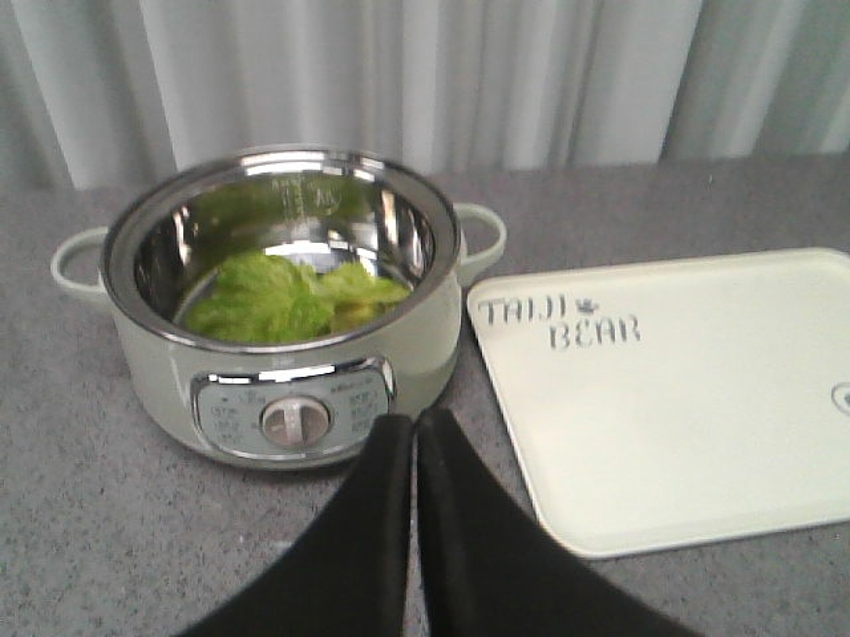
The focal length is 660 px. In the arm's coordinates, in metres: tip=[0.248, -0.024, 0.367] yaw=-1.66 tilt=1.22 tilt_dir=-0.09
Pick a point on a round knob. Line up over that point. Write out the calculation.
Round knob: pixel (294, 421)
Where the gripper would land: below the picture
Error right in the picture ≈ -0.060 m
Error up in the picture ≈ 0.160 m
Picture right, in the arm's axes = (cos(yaw), sin(yaw)) = (cos(-1.66), sin(-1.66)) = (-0.089, -0.996)
Picture up, in the arm's axes = (-sin(yaw), cos(yaw)) = (0.996, -0.089)
Move = error right × picture right + error up × picture up = -0.060 × (-0.089, -0.996) + 0.160 × (0.996, -0.089) = (0.165, 0.046) m
Goal = tip + move = (0.248, -0.024) + (0.165, 0.046) = (0.413, 0.022) m
Length of the move = √(0.165² + 0.046²) = 0.171 m
Lined up already (within 0.02 m)? 0.171 ≥ 0.02, so no
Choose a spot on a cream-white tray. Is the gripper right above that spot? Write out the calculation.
Cream-white tray: pixel (674, 392)
Where the gripper would land: below the picture
Error right in the picture ≈ 0.211 m
Error up in the picture ≈ 0.256 m
Picture right, in the arm's axes = (cos(yaw), sin(yaw)) = (cos(-1.66), sin(-1.66)) = (-0.089, -0.996)
Picture up, in the arm's axes = (-sin(yaw), cos(yaw)) = (0.996, -0.089)
Move = error right × picture right + error up × picture up = 0.211 × (-0.089, -0.996) + 0.256 × (0.996, -0.089) = (0.236, -0.233) m
Goal = tip + move = (0.248, -0.024) + (0.236, -0.233) = (0.484, -0.257) m
Length of the move = √(0.236² + (-0.233)²) = 0.332 m
Lined up (within 0.02 m)? 0.332 ≥ 0.02, so no
